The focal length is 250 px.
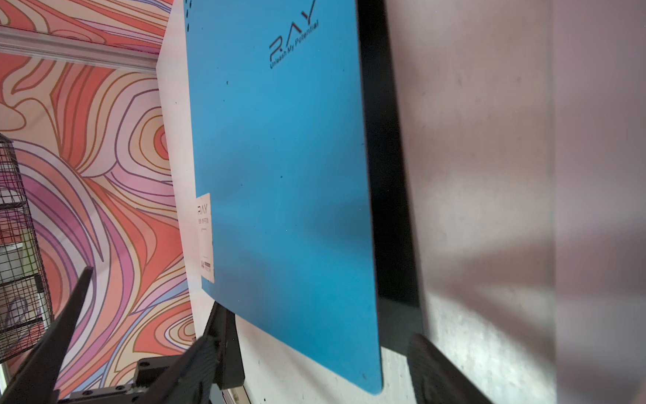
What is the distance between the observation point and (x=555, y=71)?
7.6 centimetres

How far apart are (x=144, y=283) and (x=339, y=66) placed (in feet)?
2.510

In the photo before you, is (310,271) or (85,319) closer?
(310,271)

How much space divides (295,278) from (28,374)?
152mm

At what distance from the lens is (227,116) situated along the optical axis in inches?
7.68

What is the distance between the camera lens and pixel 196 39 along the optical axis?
248 mm

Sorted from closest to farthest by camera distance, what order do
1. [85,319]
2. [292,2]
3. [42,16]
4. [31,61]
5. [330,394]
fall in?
1. [292,2]
2. [330,394]
3. [42,16]
4. [31,61]
5. [85,319]

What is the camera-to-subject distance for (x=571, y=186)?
0.250 feet

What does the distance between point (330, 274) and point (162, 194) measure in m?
0.698

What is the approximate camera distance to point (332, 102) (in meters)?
0.109

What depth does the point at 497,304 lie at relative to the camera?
0.309 ft

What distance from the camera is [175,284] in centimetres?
68.1

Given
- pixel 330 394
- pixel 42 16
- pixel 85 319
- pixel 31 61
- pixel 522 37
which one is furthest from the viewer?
pixel 85 319

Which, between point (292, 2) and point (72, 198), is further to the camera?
point (72, 198)

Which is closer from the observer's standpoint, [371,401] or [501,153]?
[501,153]

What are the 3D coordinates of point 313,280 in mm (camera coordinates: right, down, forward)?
(-6, 39, 130)

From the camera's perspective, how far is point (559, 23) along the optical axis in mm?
74

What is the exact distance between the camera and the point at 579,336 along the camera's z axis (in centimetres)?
7.9

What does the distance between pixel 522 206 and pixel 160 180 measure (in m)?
0.763

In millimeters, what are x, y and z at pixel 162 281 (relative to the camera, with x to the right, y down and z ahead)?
(-447, 209, 662)

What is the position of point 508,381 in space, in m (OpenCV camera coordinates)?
(0.068, 0.062, 0.095)

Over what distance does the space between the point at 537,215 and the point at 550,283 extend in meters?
0.020

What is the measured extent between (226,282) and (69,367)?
2.260 feet
